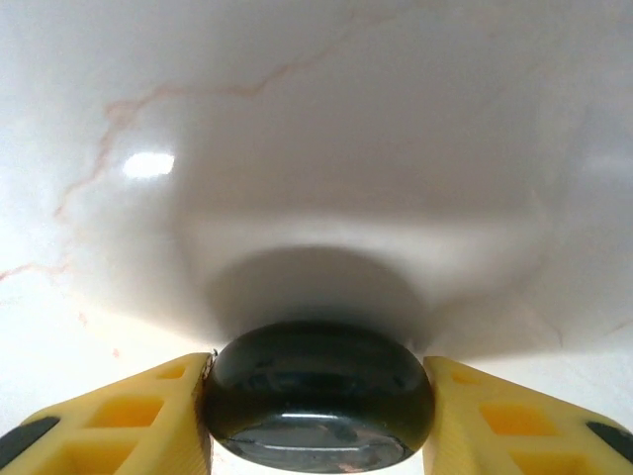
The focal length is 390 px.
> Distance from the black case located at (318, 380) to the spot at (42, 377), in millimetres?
~103 millimetres.
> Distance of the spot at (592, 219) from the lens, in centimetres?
~6.4 centimetres.
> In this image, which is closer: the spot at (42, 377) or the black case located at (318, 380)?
The black case located at (318, 380).
